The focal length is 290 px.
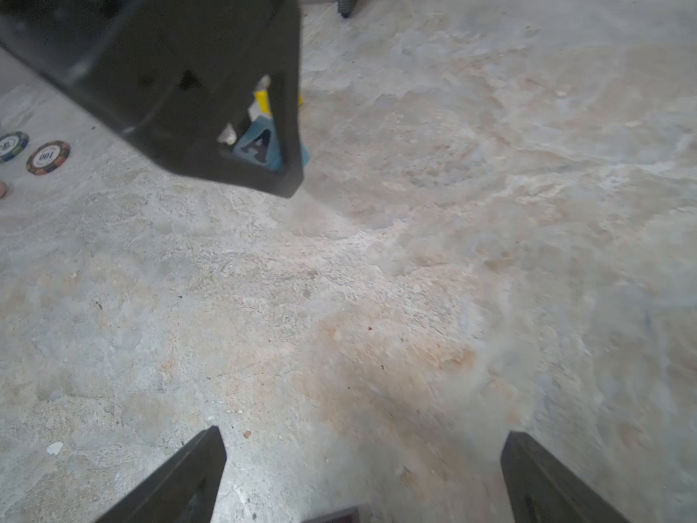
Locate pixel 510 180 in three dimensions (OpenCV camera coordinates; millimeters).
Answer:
(116, -53, 206)

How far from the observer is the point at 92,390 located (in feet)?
0.626

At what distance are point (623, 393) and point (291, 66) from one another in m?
0.200

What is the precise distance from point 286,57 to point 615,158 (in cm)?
23.0

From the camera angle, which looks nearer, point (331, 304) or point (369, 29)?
point (331, 304)

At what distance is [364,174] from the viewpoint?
0.233 metres

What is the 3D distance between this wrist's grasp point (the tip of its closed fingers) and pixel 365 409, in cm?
6.7

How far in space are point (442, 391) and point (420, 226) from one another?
3.95 inches

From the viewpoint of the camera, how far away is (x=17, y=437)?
0.606ft

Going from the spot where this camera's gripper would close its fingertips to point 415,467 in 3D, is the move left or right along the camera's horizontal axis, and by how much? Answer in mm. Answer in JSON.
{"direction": "right", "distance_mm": 29}

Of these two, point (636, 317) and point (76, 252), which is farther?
point (76, 252)

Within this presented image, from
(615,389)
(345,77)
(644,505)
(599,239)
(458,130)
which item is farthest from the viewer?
(345,77)

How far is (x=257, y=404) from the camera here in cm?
16.8

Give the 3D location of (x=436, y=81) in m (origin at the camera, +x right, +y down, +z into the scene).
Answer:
(0.079, -0.149, 0.267)

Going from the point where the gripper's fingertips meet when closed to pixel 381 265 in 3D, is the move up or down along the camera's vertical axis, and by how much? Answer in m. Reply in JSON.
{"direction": "up", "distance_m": 0.052}

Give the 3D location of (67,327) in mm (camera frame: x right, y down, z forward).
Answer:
(-202, 45, 217)

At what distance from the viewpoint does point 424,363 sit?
161 millimetres

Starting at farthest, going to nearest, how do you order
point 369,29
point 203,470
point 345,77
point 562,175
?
point 369,29, point 345,77, point 562,175, point 203,470

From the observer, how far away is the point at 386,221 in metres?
0.209

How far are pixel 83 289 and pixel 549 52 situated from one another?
1.391 ft

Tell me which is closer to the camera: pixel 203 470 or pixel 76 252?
pixel 203 470

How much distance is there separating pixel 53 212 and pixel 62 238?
3.8 centimetres

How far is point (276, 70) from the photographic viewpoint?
9.1cm

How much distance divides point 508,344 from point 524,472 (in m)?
0.088

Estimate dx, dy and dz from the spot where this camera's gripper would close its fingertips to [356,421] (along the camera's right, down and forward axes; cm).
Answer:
(0.0, 2.5, 6.1)

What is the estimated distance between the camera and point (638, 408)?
13.4 centimetres

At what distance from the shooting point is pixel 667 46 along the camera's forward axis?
23.8 centimetres
